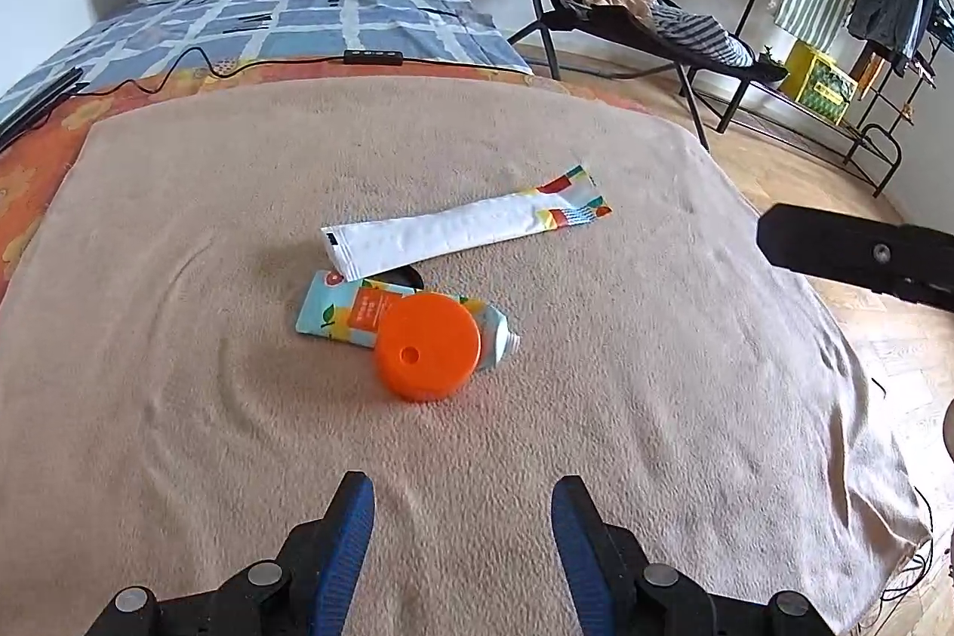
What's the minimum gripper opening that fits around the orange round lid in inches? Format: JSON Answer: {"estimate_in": 1.7}
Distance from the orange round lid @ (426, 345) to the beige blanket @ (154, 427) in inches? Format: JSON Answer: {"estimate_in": 5.0}
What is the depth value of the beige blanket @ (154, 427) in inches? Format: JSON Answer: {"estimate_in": 6.8}
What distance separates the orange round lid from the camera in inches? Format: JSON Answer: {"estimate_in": 7.5}
